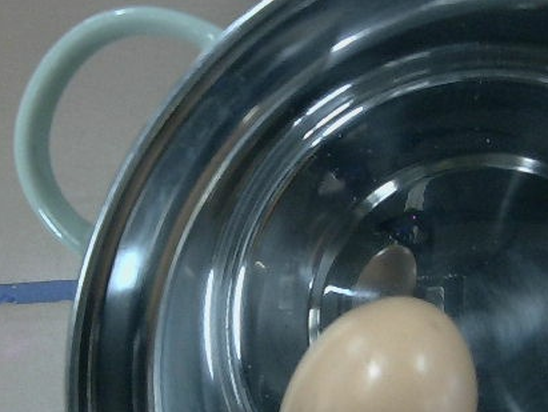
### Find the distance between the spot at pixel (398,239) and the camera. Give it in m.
It's roughly 0.25m from the lens.

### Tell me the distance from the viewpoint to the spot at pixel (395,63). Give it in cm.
Looks like 19cm.

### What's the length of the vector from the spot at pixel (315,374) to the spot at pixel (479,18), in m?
Best guess: 0.11m.

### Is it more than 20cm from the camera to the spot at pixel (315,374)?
nope

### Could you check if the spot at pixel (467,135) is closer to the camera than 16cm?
nope

